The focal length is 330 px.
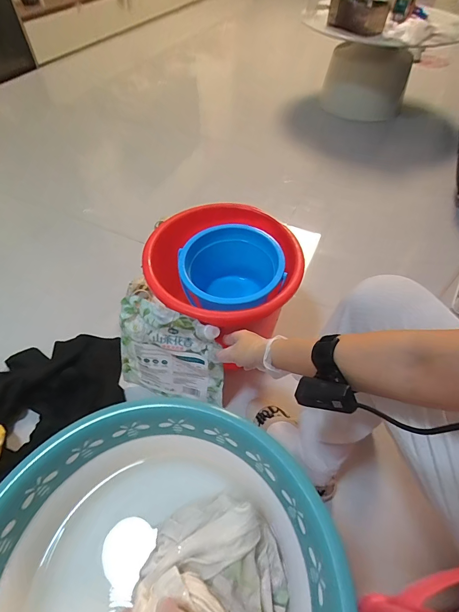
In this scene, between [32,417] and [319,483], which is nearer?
[319,483]

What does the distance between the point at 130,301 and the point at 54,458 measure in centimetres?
32.1

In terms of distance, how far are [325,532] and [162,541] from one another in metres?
0.193

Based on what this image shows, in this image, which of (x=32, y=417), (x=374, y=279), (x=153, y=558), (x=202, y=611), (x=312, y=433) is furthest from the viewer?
(x=32, y=417)

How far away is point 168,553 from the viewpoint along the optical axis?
38.7cm

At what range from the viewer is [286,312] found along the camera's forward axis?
938 millimetres

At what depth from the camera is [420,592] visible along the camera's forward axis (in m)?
0.522

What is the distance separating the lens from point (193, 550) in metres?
0.380

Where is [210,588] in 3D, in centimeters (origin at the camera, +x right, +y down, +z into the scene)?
(-2.1, 31.3, 36.9)

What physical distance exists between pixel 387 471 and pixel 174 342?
0.534 meters

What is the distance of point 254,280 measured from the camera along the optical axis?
0.795 metres

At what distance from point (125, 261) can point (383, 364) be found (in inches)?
36.02

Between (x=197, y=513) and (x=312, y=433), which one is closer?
(x=197, y=513)

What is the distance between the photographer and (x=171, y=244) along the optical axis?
814 mm

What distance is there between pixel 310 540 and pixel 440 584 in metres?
0.368

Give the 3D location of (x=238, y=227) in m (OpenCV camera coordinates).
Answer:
(0.019, -0.167, 0.708)

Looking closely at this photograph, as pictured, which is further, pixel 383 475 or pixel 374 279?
pixel 383 475

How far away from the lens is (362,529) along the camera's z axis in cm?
68.3

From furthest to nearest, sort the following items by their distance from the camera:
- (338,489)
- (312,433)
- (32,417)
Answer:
(32,417) > (338,489) > (312,433)

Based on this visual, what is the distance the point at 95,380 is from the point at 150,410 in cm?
44.9

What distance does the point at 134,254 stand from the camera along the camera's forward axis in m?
1.101

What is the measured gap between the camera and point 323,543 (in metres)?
0.333

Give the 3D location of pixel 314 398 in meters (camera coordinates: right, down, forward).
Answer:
(0.103, 0.112, 0.404)
